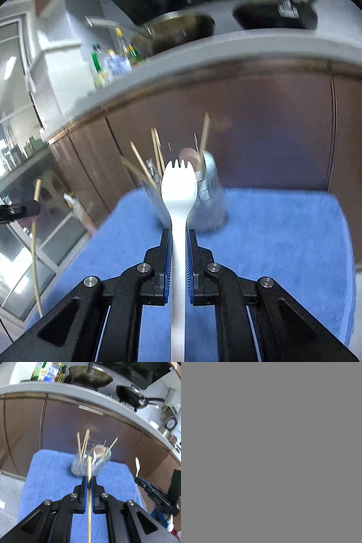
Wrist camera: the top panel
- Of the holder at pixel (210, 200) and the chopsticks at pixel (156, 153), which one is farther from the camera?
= chopsticks
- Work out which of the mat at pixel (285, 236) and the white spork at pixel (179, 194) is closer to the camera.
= white spork
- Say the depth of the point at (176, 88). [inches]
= 12.6
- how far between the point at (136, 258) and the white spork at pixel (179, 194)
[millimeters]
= 248
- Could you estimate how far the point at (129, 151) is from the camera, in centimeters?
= 47.5
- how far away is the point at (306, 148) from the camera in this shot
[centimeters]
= 27.9
